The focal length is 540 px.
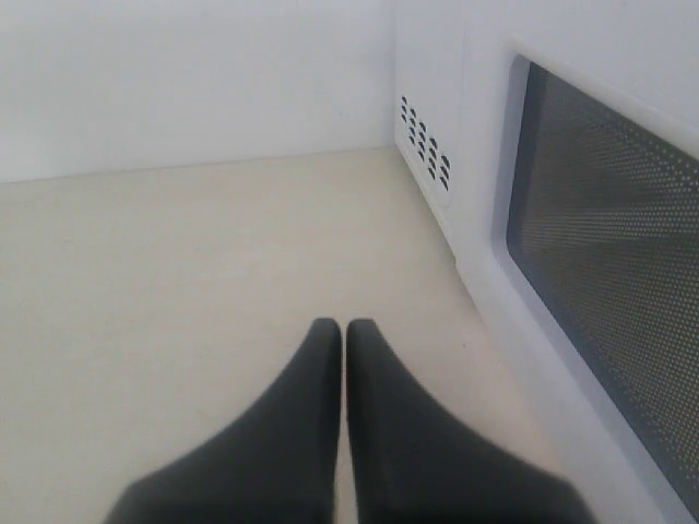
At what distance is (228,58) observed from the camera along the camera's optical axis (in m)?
0.577

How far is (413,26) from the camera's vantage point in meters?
0.504

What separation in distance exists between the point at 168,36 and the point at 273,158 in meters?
0.182

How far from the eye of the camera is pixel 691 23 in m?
0.167

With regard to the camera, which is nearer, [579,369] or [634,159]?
[634,159]

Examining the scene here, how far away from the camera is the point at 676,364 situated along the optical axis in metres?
0.202

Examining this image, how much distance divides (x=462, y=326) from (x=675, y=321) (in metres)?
0.207

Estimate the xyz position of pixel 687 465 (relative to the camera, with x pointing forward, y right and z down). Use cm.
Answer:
(20.1, 12.6, 8.5)

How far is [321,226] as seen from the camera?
53.3 cm

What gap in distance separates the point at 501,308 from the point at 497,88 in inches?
5.41

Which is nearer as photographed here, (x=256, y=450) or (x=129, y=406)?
(x=256, y=450)

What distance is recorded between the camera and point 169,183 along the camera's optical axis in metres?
0.631

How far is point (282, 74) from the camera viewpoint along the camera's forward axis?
594mm

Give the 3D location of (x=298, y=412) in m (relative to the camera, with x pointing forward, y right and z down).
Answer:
(0.076, -0.007, 0.025)

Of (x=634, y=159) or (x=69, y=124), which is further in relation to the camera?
(x=69, y=124)

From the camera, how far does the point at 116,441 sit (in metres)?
0.333

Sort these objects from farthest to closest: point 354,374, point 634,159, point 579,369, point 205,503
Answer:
point 579,369 > point 634,159 > point 354,374 > point 205,503

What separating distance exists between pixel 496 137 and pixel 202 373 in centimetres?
25.2

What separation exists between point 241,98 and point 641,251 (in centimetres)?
48.2

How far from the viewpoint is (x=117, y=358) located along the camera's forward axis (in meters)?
0.393

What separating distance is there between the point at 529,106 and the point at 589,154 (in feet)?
0.236

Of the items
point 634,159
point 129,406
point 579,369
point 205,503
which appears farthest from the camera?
point 129,406

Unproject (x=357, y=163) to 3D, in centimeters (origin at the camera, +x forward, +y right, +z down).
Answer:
(65.2, 1.2, -9.1)
